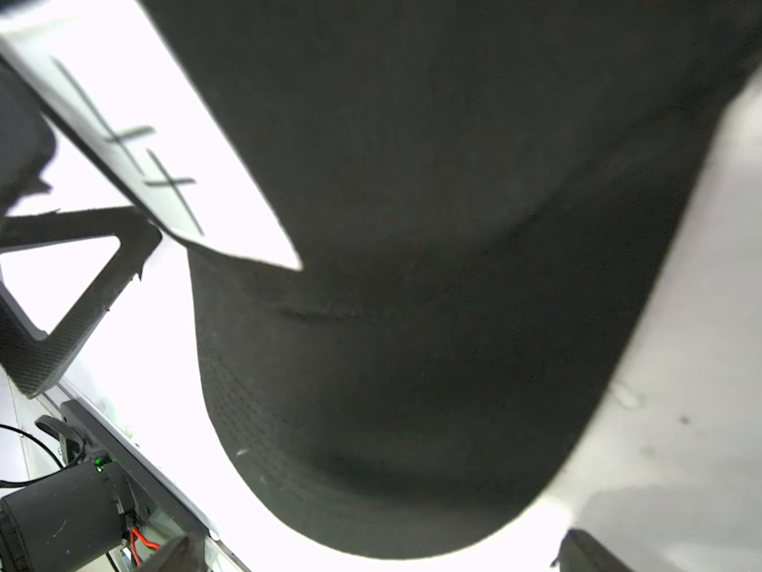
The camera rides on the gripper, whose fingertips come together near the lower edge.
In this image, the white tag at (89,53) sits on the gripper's left.
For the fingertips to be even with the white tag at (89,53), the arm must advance 1 centimeter.
